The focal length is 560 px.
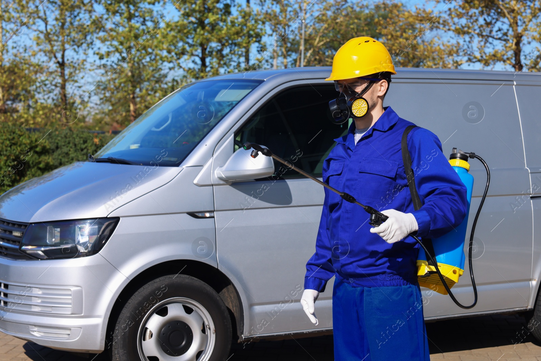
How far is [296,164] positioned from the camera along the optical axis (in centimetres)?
418

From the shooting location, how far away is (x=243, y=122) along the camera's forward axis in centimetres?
396

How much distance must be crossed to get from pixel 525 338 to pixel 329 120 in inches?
119

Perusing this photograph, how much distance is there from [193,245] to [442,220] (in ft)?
6.42

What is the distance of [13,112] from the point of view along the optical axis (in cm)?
2442

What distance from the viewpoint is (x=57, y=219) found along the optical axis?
11.6 feet

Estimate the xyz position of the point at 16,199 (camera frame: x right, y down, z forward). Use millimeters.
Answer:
(-1787, 136, 3965)

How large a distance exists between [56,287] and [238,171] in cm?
134

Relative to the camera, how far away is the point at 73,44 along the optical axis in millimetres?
24172

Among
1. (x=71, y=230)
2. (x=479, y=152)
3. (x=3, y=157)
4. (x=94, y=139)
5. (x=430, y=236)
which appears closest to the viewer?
(x=430, y=236)

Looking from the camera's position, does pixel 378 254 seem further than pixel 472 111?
No

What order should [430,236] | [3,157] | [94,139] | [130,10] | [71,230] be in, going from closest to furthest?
[430,236]
[71,230]
[3,157]
[94,139]
[130,10]

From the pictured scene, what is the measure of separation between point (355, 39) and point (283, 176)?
5.05 ft

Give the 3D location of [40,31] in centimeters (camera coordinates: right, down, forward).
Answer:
(-935, -606, 2292)

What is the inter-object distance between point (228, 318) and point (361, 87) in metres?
2.01

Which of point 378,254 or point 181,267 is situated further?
point 181,267

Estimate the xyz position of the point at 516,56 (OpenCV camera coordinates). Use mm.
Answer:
(6888, -3470, 15789)

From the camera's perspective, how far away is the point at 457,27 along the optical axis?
16781 mm

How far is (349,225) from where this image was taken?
2492 millimetres

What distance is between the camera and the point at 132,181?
145 inches

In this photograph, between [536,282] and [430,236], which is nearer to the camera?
[430,236]

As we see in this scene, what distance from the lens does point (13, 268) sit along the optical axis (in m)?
3.62

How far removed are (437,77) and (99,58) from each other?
68.0 feet
